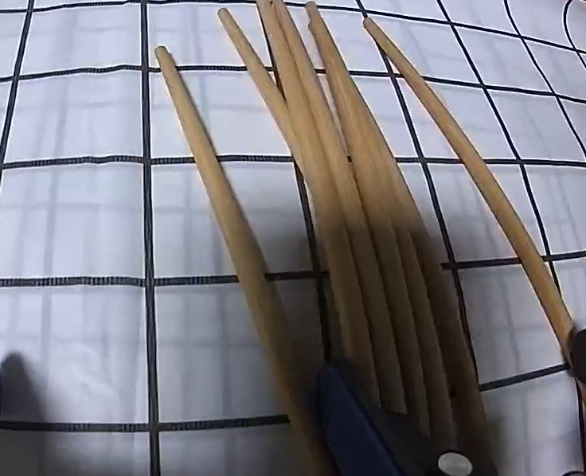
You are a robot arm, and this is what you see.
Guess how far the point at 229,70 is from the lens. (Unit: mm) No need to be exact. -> 167 millimetres
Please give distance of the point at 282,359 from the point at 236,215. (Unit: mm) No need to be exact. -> 43 millimetres
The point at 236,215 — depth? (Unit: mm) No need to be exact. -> 141 millimetres
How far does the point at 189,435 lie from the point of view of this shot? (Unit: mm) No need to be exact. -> 114 millimetres
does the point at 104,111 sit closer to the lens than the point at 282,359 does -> no
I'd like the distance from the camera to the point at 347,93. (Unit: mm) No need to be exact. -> 169 millimetres
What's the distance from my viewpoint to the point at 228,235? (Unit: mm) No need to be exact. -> 139 millimetres
